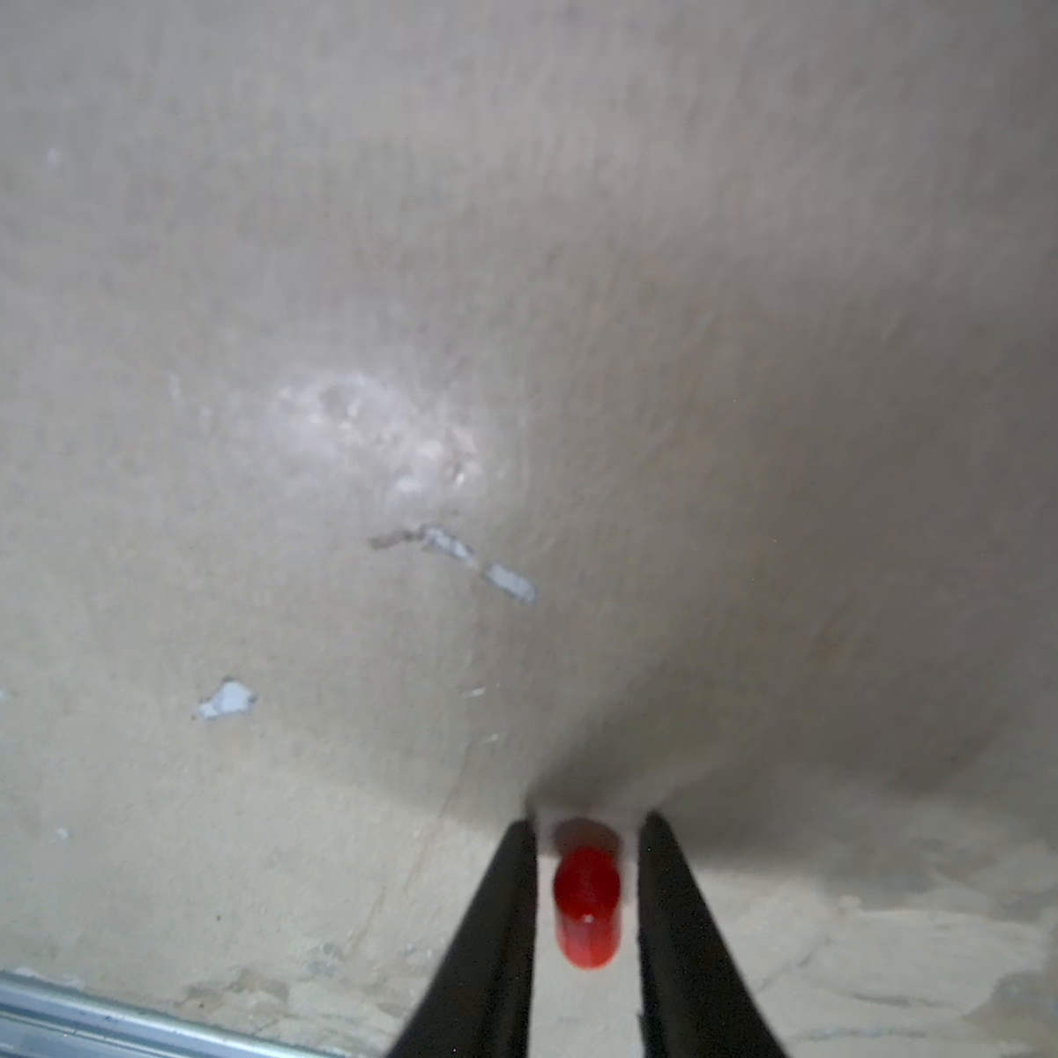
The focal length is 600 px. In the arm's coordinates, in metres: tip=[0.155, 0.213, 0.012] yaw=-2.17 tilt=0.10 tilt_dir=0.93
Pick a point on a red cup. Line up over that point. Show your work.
Red cup: pixel (584, 883)
Where the gripper would land: (595, 835)
Error right in the picture ≈ -0.002 m
Error up in the picture ≈ -0.001 m
Picture right, in the arm's axes = (cos(yaw), sin(yaw)) = (cos(-2.17), sin(-2.17)) = (-0.564, -0.826)
Picture up, in the arm's axes = (-sin(yaw), cos(yaw)) = (0.826, -0.564)
Move = error right × picture right + error up × picture up = -0.002 × (-0.564, -0.826) + (-0.001) × (0.826, -0.564) = (0.000, 0.002) m
Target = tip + move = (0.155, 0.213) + (0.000, 0.002) = (0.155, 0.215) m
Distance to move = √(0.000² + 0.002²) = 0.002 m
Already lined up (within 0.02 m)? 0.002 < 0.02, so yes
